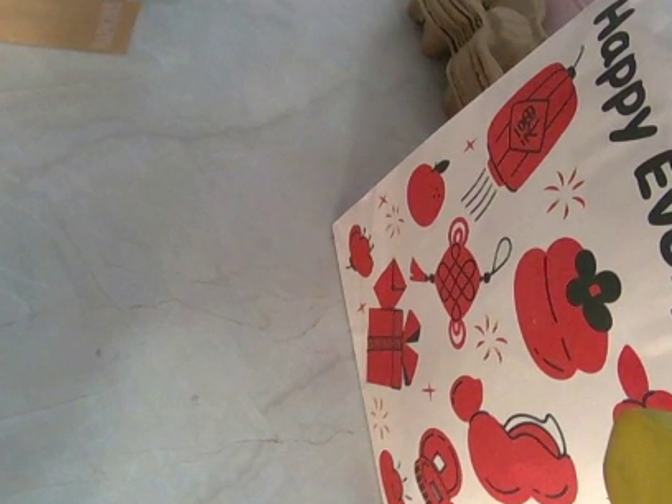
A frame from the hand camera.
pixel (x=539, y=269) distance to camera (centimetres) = 28.3
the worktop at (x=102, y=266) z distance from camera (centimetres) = 37.9
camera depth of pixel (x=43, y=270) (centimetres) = 36.2
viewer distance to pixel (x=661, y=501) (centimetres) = 8.7
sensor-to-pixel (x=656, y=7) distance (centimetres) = 24.8
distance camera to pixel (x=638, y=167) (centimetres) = 24.2
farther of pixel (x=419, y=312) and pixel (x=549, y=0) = pixel (x=549, y=0)
